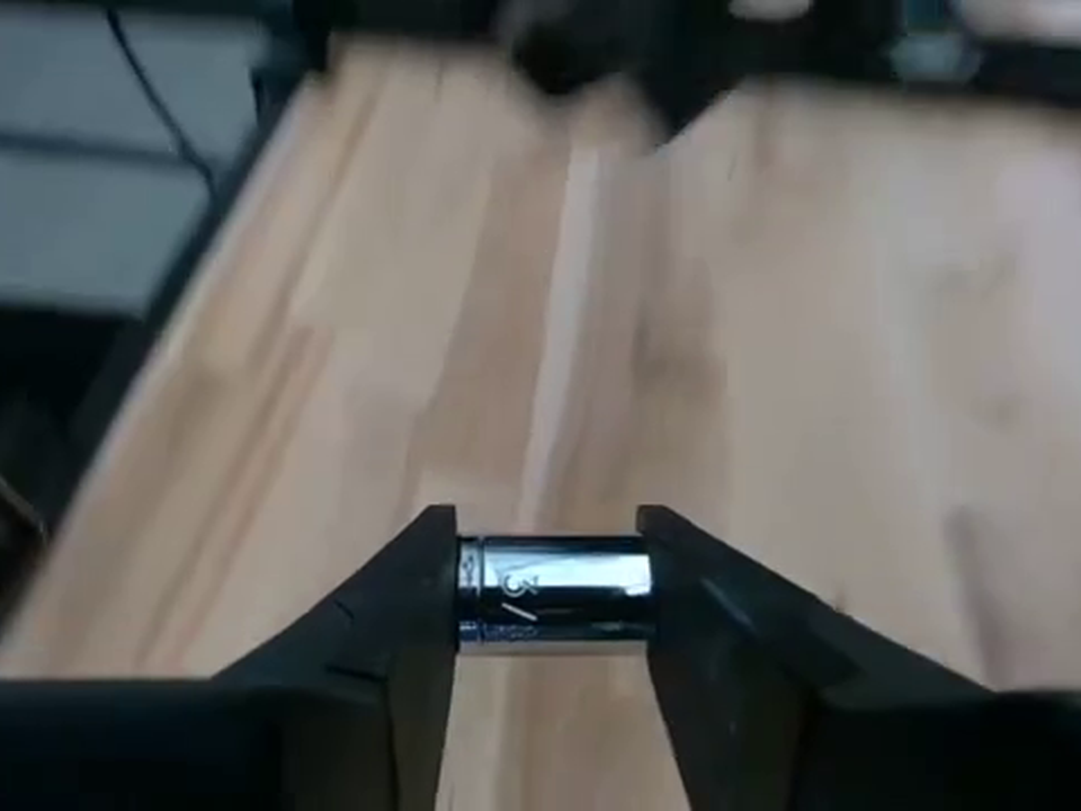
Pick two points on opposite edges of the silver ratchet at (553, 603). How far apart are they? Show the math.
Actual span ≈ 1.4 cm
Edges: (553, 538), (554, 644)
Span in the image = √((554 - 553)² + (644 - 538)²) = 106 px
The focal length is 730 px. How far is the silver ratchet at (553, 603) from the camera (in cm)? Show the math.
Distance from the camera = focal length × actual span / span in the image = 730 × 1.4 / 106 = 9.6 cm
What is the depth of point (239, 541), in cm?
29.3
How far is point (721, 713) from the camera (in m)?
0.074
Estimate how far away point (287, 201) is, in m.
0.421
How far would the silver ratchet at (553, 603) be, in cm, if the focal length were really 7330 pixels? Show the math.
Distance from the camera = focal length × actual span / span in the image = 7330 × 1.4 / 106 = 96.8 cm
